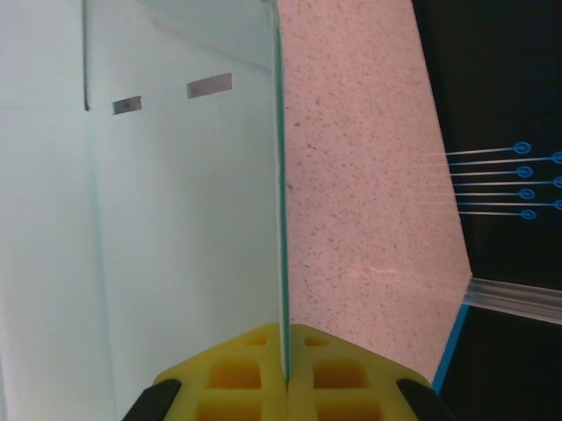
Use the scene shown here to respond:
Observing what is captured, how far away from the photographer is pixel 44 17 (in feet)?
0.465

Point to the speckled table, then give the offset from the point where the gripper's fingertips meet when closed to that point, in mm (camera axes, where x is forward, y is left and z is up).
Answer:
(360, 175), offset (229, -72, 70)

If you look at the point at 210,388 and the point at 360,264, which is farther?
the point at 360,264

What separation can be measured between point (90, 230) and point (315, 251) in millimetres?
168

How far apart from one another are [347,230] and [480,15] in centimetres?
29.4

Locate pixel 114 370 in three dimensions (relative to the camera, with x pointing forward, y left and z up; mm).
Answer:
(175, 86, -80)

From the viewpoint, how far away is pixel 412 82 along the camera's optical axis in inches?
15.45

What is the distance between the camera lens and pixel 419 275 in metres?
0.430

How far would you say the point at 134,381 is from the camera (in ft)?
0.596

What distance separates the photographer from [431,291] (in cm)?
46.4

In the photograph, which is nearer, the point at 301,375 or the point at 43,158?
the point at 301,375

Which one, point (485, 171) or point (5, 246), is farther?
point (485, 171)

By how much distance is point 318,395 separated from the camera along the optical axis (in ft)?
0.194

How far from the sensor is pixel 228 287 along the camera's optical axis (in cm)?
19.5

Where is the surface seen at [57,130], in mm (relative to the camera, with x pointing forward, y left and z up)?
(147, 97, 36)

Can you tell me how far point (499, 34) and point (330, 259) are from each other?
32.4 centimetres

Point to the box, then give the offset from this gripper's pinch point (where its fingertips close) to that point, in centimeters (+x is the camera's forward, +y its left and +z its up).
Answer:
[176,220], offset (9.6, 5.9, 3.1)

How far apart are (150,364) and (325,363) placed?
14.9 centimetres

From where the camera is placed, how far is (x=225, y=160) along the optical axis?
0.194m
